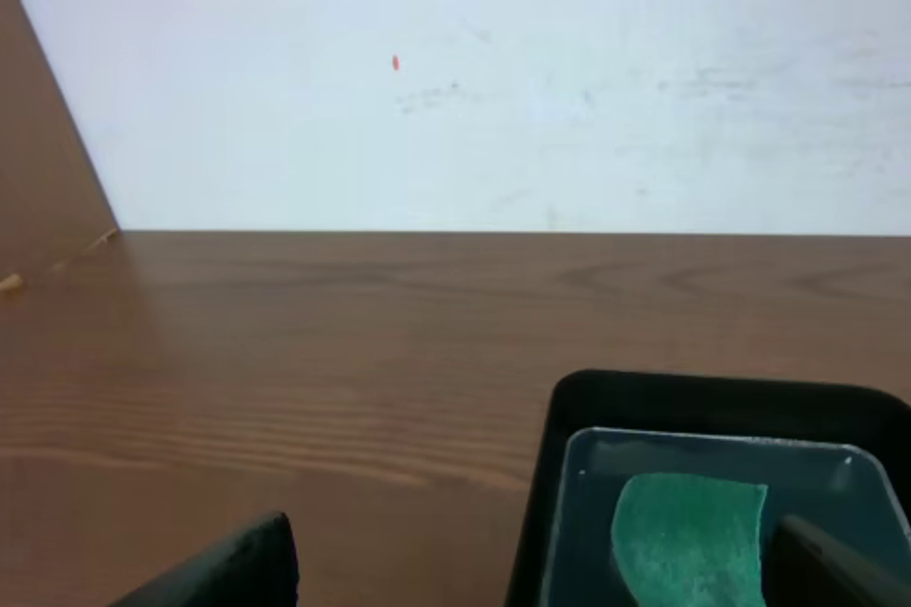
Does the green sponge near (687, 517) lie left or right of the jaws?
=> Right, judging by the image.
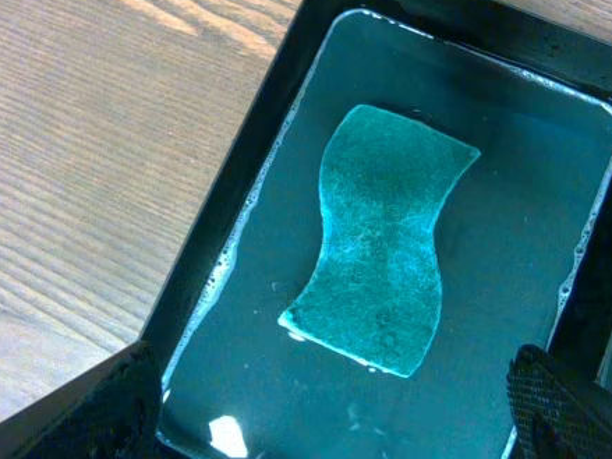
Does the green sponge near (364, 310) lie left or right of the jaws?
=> Right, judging by the image.
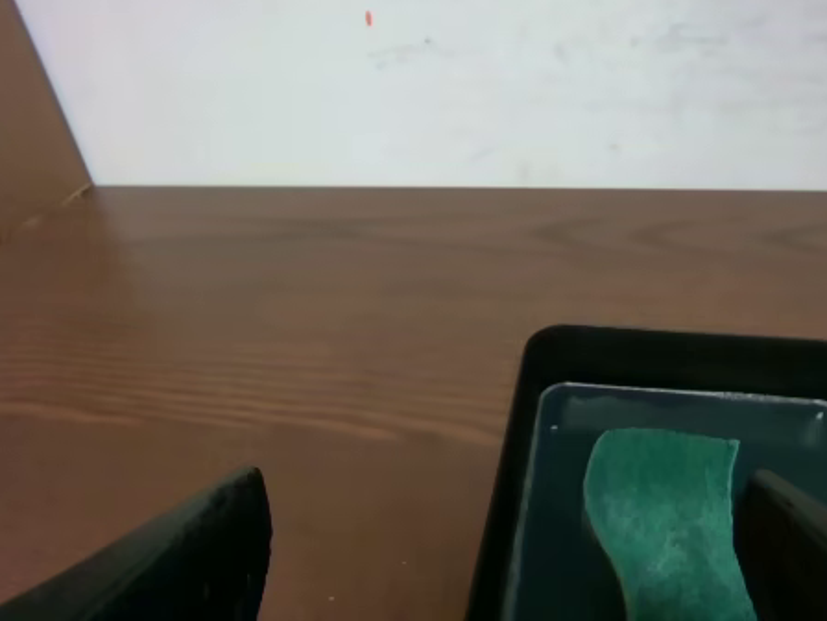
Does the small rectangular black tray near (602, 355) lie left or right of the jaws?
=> Right, judging by the image.
